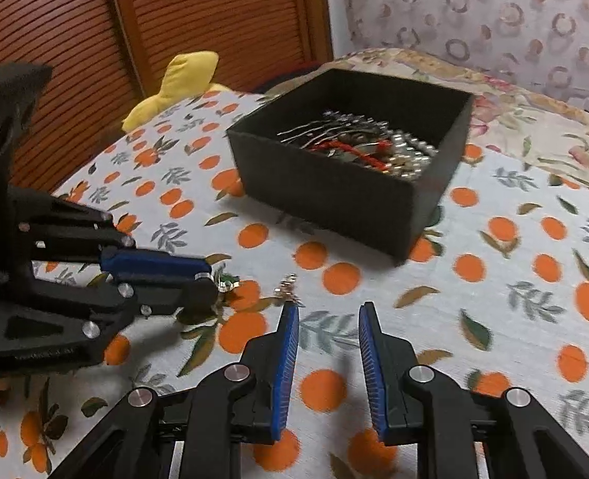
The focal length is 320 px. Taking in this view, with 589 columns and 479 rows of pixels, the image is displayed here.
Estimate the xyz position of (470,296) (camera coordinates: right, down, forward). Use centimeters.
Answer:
(9.2, 3.1, 14.8)

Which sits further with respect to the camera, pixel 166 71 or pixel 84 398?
pixel 166 71

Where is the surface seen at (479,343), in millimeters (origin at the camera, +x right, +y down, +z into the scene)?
(88, 51, 131)

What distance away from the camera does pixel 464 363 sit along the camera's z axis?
4.96 inches

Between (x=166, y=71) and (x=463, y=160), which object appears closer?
(x=463, y=160)

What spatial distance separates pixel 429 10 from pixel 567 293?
2.023m

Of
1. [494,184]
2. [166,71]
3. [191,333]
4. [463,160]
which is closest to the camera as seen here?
[191,333]

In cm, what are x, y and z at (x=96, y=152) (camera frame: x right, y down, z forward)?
(-38.6, -16.2, 51.4)

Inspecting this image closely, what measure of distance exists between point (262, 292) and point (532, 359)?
149 millimetres

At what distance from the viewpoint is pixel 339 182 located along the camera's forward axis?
6.34 inches

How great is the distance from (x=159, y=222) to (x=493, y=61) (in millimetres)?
2000

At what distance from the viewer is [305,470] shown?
10.9cm

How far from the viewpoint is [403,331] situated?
0.475 feet

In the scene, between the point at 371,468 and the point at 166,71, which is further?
the point at 166,71

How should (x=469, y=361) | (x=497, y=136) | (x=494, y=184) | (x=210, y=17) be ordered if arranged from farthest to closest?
1. (x=210, y=17)
2. (x=497, y=136)
3. (x=494, y=184)
4. (x=469, y=361)

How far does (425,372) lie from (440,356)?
6.8 cm

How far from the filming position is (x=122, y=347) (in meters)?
0.165

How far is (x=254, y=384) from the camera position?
7.8 cm

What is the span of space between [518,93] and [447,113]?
1.055 m

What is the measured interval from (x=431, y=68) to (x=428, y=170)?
3.972 ft

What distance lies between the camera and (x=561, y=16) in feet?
3.003

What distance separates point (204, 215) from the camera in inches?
9.12

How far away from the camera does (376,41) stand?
1.821 metres
